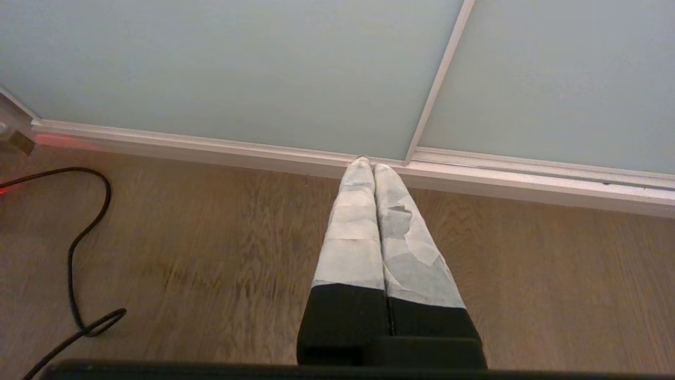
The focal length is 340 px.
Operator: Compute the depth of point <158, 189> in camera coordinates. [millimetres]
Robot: Depth: 793 millimetres.
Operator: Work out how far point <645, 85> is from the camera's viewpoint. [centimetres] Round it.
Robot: Close to 50 centimetres.
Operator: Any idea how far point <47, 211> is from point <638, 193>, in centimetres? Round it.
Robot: Straight line: 133 centimetres.
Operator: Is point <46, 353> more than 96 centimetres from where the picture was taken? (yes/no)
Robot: no
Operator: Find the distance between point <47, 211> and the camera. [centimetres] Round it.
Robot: Estimated at 76 centimetres.
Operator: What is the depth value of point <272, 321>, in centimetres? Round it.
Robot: Somewhere near 68 centimetres.
